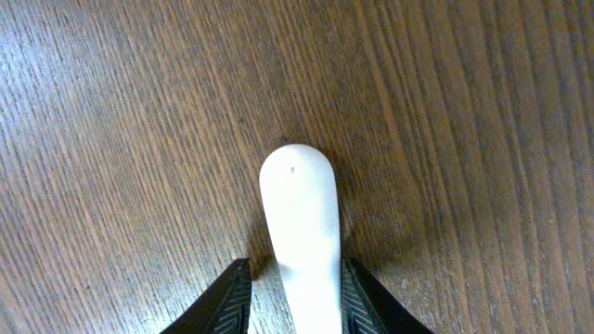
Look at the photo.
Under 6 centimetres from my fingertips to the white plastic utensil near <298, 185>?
Yes.

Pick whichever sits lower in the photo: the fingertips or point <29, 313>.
Point <29, 313>.

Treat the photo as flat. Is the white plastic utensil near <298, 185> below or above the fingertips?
Above.

